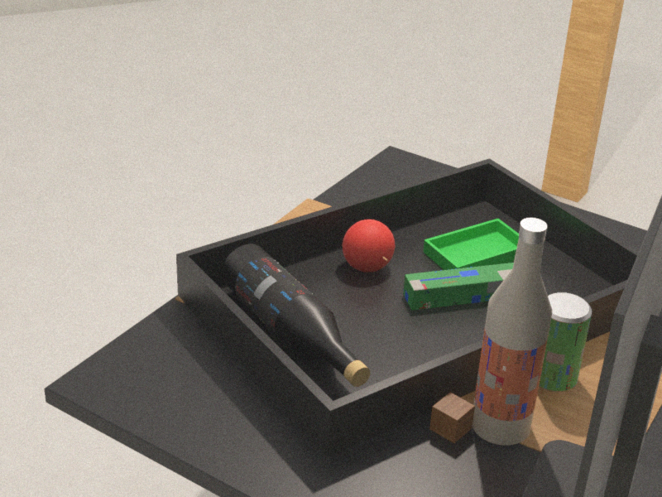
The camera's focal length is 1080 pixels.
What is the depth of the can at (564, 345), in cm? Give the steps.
True size ≈ 13.2 cm
Opposite edges: (560, 391), (570, 294)
Apparent size = √((570 − 560)² + (391 − 294)²) = 98 px
Distance = focal length × true size ÷ apparent size = 1080 × 13.2 ÷ 98 = 145.5 cm
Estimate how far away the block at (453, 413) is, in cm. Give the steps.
True size ≈ 5.3 cm
Opposite edges: (442, 435), (462, 398)
Apparent size = √((462 − 442)² + (435 − 398)²) = 42 px
Distance = focal length × true size ÷ apparent size = 1080 × 5.3 ÷ 42 = 136.3 cm
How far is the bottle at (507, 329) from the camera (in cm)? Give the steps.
True size ≈ 7.4 cm
Opposite edges: (485, 326), (547, 336)
Apparent size = √((547 − 485)² + (336 − 326)²) = 63 px
Distance = focal length × true size ÷ apparent size = 1080 × 7.4 ÷ 63 = 126.9 cm
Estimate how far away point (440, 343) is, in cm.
153.6
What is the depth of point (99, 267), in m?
2.806
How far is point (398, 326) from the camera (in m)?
1.565
